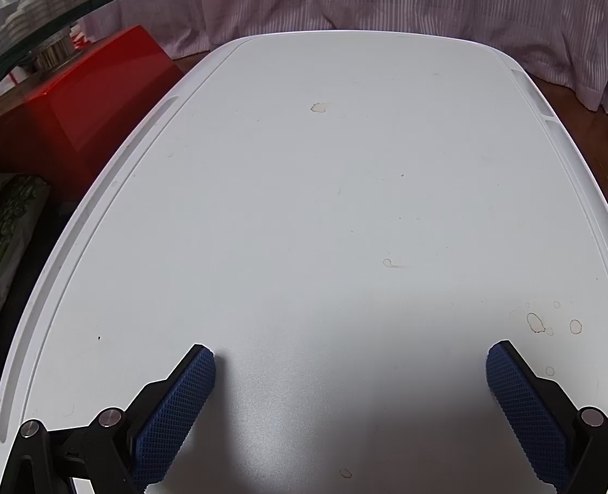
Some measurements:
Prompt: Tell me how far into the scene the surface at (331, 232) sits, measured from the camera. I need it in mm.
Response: It's about 151 mm away.

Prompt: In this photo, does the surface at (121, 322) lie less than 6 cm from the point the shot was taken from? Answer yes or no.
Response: No.

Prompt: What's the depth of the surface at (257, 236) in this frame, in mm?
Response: The depth is 156 mm.

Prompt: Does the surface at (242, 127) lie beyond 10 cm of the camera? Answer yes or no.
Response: Yes.

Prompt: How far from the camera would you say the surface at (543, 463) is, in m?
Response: I'd say 0.054 m.

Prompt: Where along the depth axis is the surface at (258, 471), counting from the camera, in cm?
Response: About 9.5 cm from the camera.

